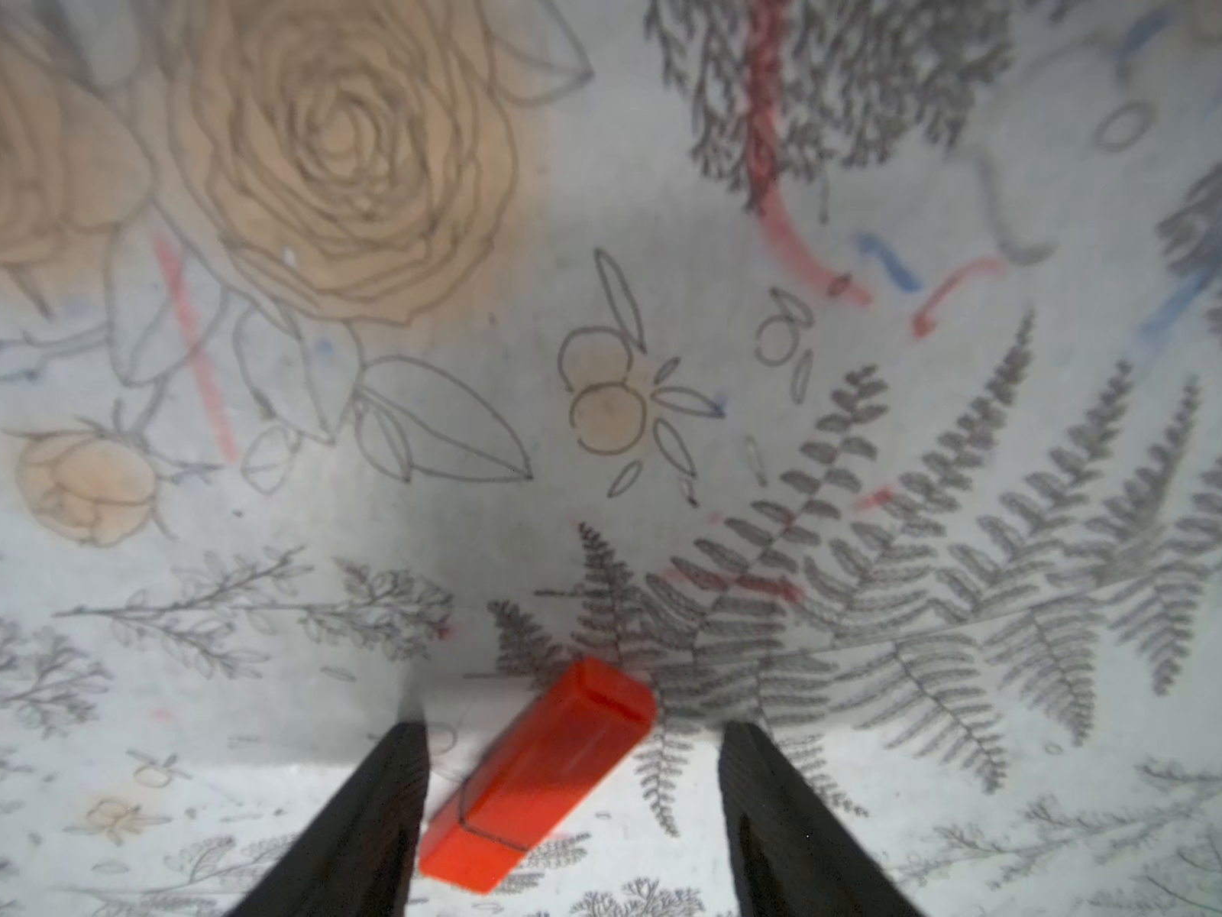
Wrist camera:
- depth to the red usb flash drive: 88 millimetres
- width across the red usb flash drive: 19 millimetres
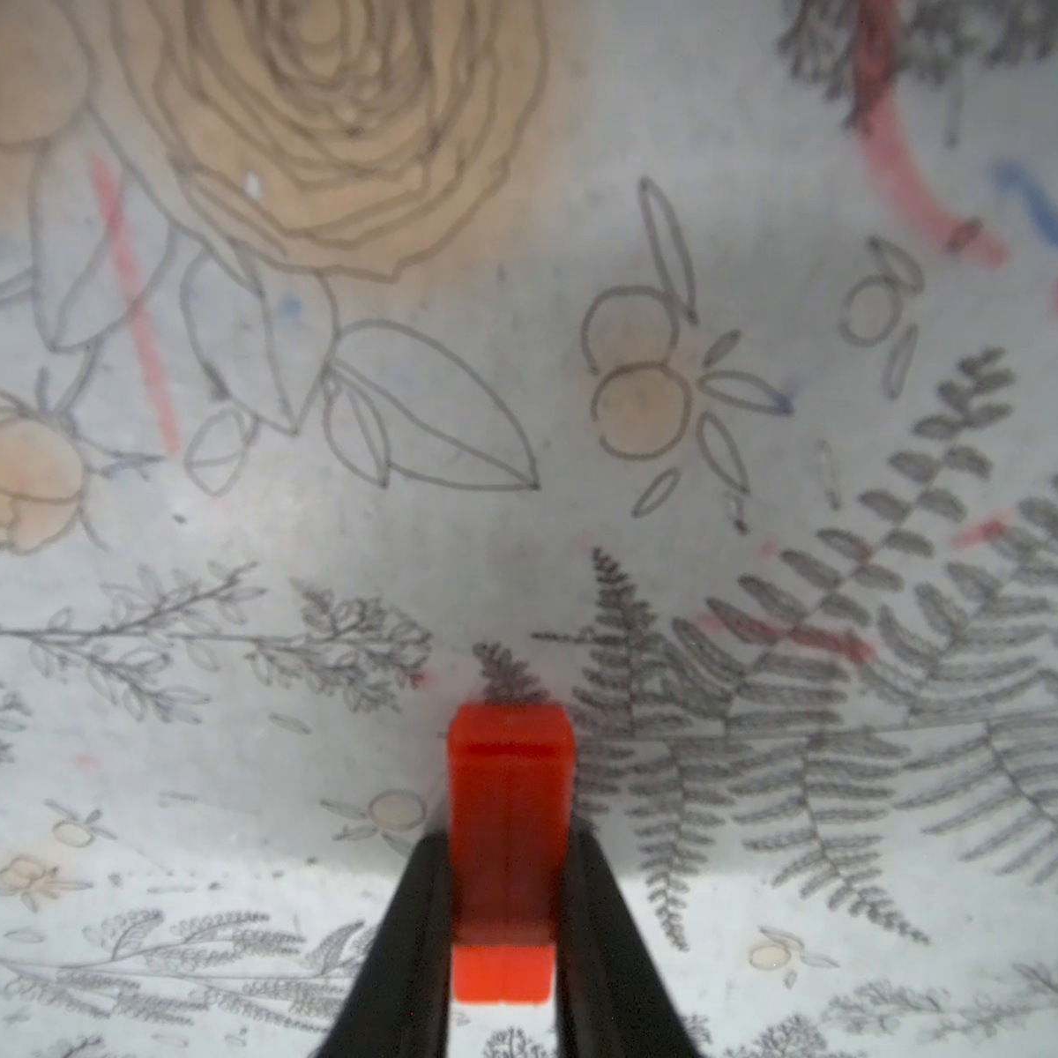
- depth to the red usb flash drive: 78 millimetres
